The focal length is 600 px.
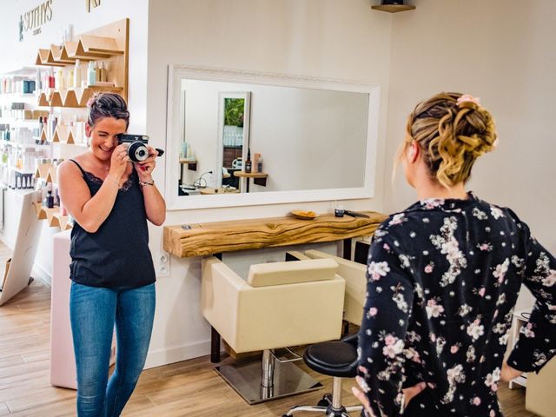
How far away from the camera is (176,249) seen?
3199 mm

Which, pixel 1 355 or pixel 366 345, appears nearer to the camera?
pixel 366 345

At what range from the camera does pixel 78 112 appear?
169 inches

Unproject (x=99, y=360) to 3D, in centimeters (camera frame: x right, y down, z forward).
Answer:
(-66, 56, 221)

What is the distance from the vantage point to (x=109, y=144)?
7.43 feet

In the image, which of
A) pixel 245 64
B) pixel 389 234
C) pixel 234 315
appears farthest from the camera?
pixel 245 64

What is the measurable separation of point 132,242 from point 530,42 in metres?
2.39

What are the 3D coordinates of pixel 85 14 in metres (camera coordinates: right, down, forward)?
(-1.30, -1.31, 4.05)

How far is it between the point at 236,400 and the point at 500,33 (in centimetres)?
249

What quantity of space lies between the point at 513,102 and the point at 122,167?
2.25 m

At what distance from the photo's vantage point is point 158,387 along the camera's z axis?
10.5 ft

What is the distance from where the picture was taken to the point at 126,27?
3.34m

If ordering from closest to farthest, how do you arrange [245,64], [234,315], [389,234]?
[389,234] < [234,315] < [245,64]

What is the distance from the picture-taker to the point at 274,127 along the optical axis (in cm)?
381

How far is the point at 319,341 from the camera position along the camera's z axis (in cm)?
308

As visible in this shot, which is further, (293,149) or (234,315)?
(293,149)

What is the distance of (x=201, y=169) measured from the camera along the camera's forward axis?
3.46 metres

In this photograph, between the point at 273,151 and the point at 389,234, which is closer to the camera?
the point at 389,234

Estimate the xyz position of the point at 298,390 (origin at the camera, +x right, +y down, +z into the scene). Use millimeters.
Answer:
(109, 973, 3211)

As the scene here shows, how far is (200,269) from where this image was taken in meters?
3.54

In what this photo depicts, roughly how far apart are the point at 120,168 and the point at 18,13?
15.0ft

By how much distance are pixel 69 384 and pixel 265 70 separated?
2.06 m

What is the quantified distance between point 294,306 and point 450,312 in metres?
1.76
